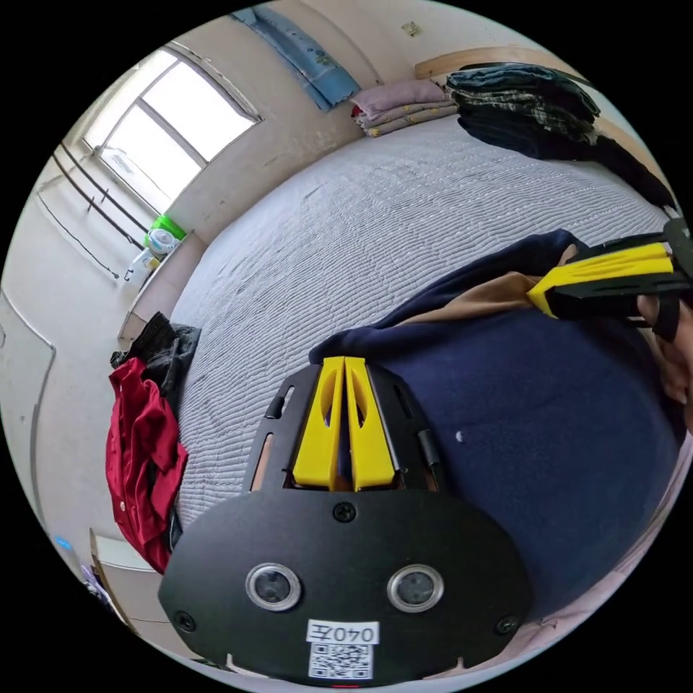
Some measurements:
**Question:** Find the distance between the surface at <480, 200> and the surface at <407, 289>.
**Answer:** Around 22.4 cm

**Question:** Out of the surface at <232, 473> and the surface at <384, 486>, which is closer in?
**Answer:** The surface at <384, 486>

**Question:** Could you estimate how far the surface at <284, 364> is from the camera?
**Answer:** Around 24.3 cm

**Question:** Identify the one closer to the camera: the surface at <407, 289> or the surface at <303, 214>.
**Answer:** The surface at <407, 289>

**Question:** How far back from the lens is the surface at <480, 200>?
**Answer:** Around 22.6 cm

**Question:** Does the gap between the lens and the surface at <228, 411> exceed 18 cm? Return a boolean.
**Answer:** True

